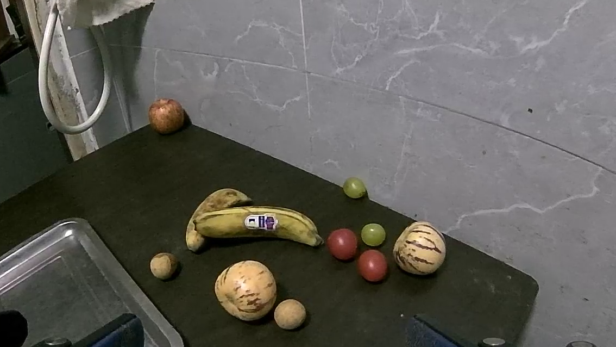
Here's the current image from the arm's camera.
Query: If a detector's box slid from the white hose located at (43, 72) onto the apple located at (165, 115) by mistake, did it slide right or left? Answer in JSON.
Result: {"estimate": "right"}
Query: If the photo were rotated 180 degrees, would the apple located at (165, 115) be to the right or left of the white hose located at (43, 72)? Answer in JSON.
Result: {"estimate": "left"}
